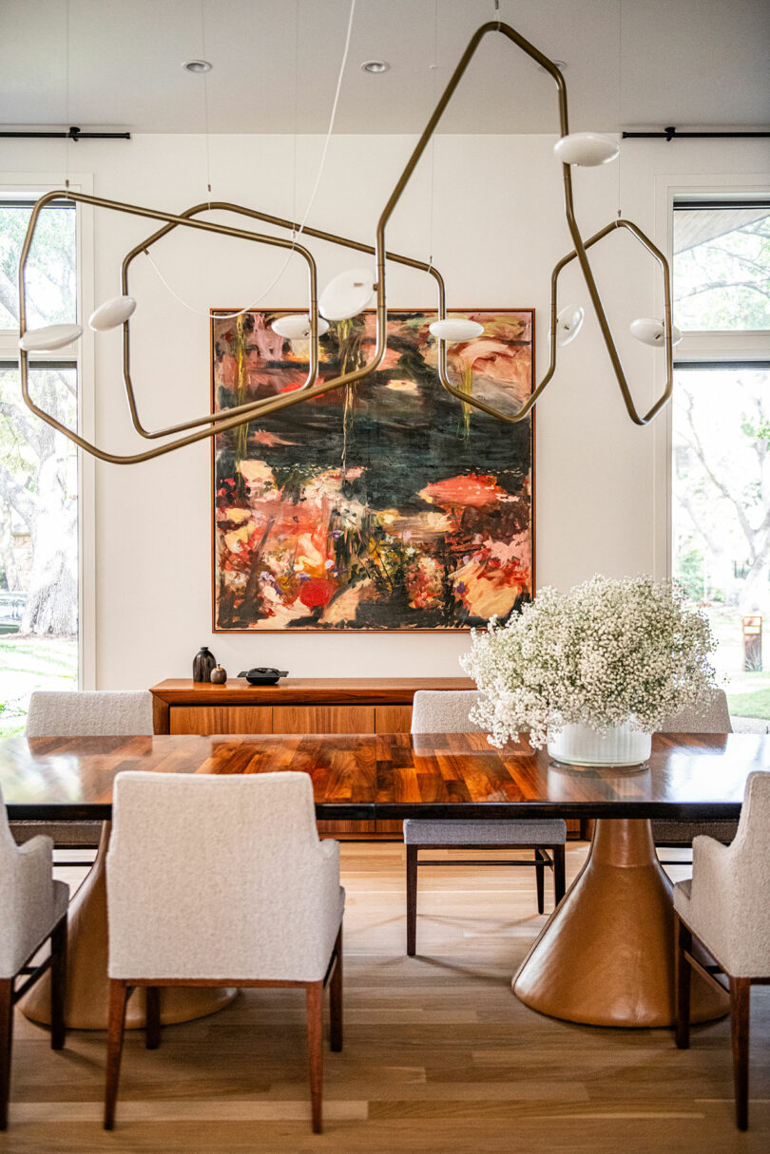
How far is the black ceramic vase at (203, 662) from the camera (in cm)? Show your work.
Endpoints: (204, 646), (204, 682)
Actual size ~ 18.9 cm
Size in pixels = 682 - 646 = 36 px
Focal length ~ 930 px
Distance = focal length * actual size / size in pixels = 930 * 18.9 / 36 = 488.2 cm
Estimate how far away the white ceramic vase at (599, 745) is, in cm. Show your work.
Endpoints: (547, 745), (651, 745)
Actual size ~ 30.7 cm
Size in pixels = 651 - 547 = 104 px
Distance = focal length * actual size / size in pixels = 930 * 30.7 / 104 = 274.5 cm
